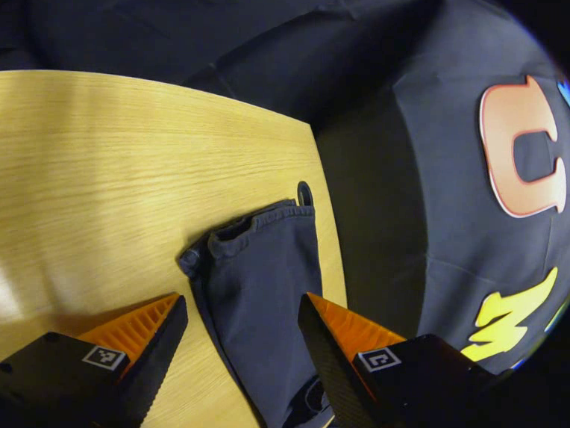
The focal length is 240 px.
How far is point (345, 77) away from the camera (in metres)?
0.38

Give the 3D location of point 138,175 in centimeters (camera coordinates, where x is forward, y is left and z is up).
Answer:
(11.3, 8.1, 2.4)

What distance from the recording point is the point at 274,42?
1.130ft

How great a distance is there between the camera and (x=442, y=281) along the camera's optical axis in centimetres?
41.0

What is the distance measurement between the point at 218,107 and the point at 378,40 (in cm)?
39.1

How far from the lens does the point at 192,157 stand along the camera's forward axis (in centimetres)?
15.3

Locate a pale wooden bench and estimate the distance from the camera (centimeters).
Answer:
(71, 169), 7.8 centimeters

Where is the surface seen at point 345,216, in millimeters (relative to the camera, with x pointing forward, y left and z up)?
(485, -127, -6)

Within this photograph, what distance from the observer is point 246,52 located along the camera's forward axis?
1.191ft

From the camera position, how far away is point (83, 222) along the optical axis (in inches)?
3.30

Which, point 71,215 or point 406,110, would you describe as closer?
point 71,215

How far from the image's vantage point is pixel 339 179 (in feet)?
1.53

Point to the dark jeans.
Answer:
(258, 304)

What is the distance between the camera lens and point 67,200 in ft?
0.25

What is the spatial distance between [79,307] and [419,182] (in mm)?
484

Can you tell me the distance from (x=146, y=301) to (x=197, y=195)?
0.09 metres

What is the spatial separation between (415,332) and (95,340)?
63.6 centimetres

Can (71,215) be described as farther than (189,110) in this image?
No

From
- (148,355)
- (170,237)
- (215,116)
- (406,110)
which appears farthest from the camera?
(406,110)
